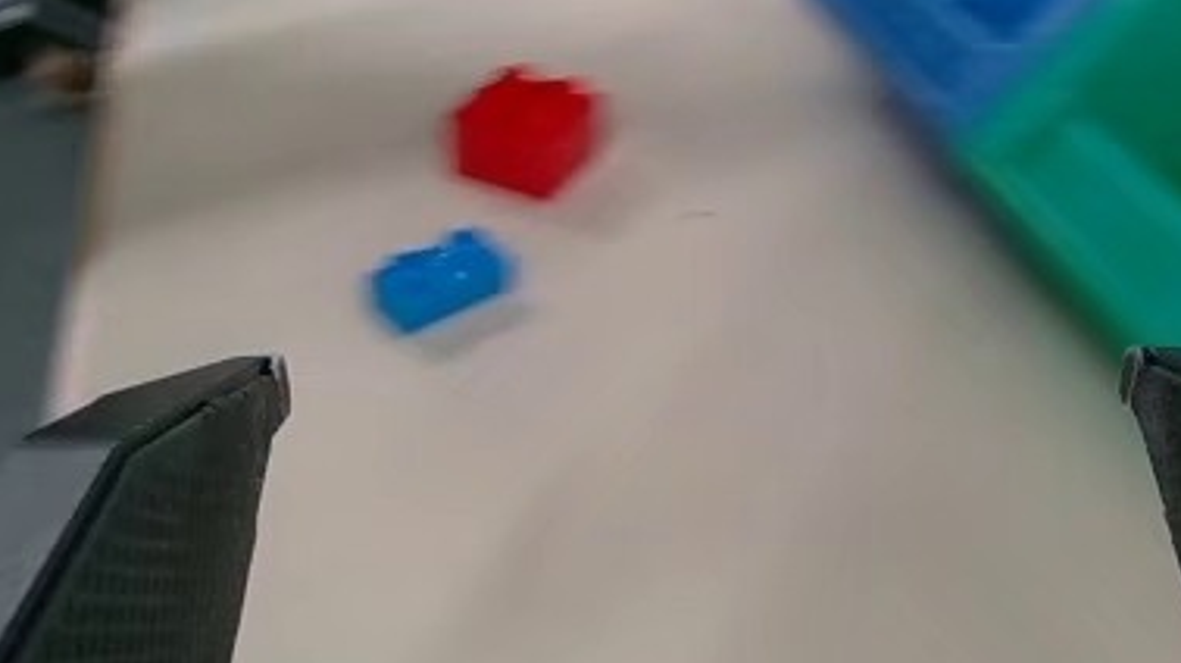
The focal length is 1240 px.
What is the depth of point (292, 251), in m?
0.29
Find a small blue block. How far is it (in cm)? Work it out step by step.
Pixel: (417, 292)
Edges: (376, 308), (505, 252)
Span in the image = sqrt((505 - 376)**2 + (308 - 252)**2) = 141 px
True span ~ 3.2 cm
Distance = focal length * true span / span in the image = 1240 * 3.2 / 141 = 28.1 cm
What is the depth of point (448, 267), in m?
0.28
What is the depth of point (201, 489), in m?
0.08
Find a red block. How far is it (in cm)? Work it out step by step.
Pixel: (529, 129)
Edges: (454, 113), (593, 149)
Span in the image = sqrt((593 - 454)**2 + (149 - 113)**2) = 144 px
True span ~ 3.7 cm
Distance = focal length * true span / span in the image = 1240 * 3.7 / 144 = 31.9 cm
